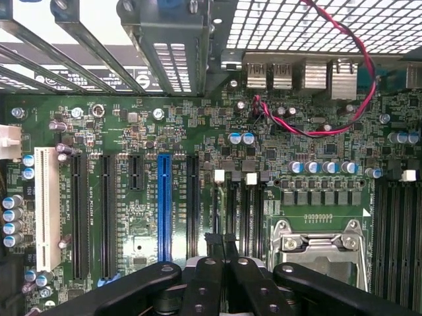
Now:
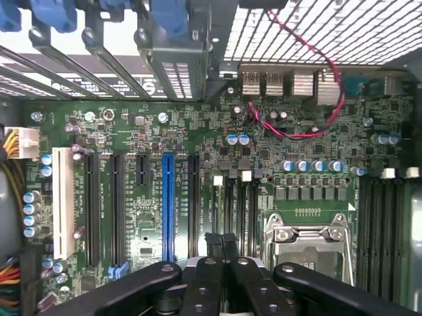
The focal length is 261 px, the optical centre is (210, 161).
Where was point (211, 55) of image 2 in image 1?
[213, 41]
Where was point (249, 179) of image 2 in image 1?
[254, 182]
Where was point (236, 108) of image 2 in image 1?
[239, 104]
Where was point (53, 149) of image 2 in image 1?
[35, 148]
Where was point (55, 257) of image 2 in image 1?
[38, 269]
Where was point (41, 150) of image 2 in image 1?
[24, 150]
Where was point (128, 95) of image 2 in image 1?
[119, 89]
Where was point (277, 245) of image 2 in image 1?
[284, 254]
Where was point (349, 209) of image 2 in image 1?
[364, 214]
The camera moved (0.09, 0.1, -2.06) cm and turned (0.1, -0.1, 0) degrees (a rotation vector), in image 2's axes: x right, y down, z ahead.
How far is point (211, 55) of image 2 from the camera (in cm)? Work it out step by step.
In image 1: (213, 41)
Lens distortion: small
With the camera's turn undone = (213, 41) rotated by (-0.1, 0.1, 0) degrees = (213, 42)
Shift in y = 42 − 55 = -13 px
Pixels from centre = 42 − 161 = -119 px
Depth = (focal length × move down − pixels from centre × move ahead) / shift = (261 × 0.1 − (-119) × (-2.06)) / (-13) = (26.1 − 245.14) / (-13) = -219.04 / (-13) = 16.8 cm
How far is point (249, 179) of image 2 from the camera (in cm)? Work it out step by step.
In image 1: (254, 182)
Lens distortion: small
With the camera's turn undone = (254, 182) rotated by (-0.1, 0.1, 0) degrees = (254, 182)
Shift in x = 254 − 249 = 5 px, too small to triangulate
Depth ≈ 19.7 cm
